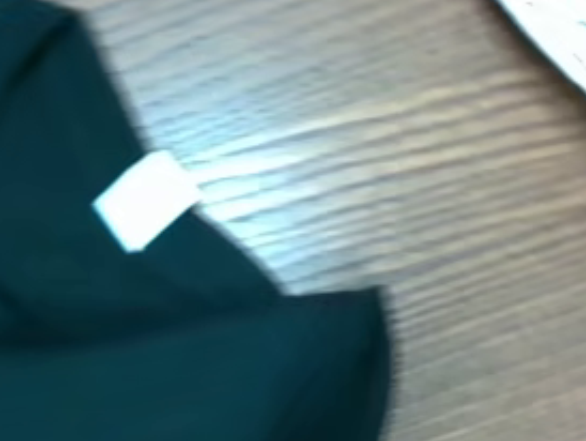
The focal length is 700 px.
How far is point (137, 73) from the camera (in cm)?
30.2
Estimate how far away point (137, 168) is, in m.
0.298
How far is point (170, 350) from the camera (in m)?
0.291
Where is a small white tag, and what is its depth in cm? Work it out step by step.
Location: (152, 195)
Opposite edges: (109, 231), (181, 170)
Apparent span = √((181 − 109)² + (231 − 170)²) = 94 px
Physical span ≈ 4.0 cm
Distance from the camera = focal length × physical span / apparent span = 700 × 4.0 / 94 = 29.8 cm
